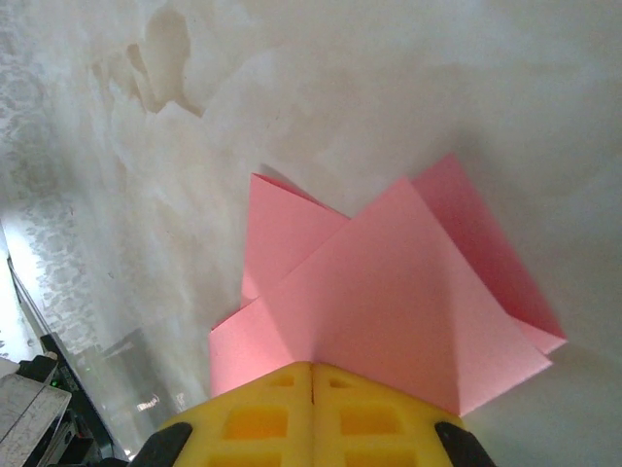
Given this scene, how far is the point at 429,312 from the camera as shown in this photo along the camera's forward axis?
0.067 metres

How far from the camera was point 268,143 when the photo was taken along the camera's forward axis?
0.278 feet

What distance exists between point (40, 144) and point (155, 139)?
176mm

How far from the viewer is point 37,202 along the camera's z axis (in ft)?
0.982

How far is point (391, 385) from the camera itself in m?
0.077

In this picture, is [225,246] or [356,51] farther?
[225,246]

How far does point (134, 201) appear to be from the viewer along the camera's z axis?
0.495 ft

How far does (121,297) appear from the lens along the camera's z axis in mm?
196

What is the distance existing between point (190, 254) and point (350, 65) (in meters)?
0.085

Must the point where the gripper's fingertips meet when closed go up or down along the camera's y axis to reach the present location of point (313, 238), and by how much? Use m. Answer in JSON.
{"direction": "up", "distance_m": 0.035}

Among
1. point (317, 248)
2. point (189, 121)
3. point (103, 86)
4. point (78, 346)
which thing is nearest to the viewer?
point (317, 248)

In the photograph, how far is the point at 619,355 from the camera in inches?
1.88

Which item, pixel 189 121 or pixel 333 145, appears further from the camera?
pixel 189 121

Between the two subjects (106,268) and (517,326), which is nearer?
(517,326)

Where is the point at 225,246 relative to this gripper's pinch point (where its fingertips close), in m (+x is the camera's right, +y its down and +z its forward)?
(-0.025, -0.033, 0.016)

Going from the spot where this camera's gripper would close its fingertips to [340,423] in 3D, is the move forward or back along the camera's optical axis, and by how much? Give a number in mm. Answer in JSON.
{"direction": "back", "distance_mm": 28}

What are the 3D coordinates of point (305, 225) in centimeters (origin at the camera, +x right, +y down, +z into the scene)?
(-0.1, -0.3, 8.3)

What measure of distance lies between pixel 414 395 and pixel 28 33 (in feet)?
0.823

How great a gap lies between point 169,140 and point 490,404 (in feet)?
0.354

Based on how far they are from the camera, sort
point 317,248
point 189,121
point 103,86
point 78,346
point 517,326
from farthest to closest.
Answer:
point 78,346
point 103,86
point 189,121
point 317,248
point 517,326

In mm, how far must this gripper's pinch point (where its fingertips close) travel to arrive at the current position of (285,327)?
15

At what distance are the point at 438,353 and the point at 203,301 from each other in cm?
8.4

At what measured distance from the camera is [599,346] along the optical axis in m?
0.049

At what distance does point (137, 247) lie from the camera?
161 millimetres

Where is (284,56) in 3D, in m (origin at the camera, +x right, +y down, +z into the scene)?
(-0.005, -0.036, 0.075)

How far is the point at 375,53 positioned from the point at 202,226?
0.074 meters

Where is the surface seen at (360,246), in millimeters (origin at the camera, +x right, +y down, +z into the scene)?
(9, 2, 74)
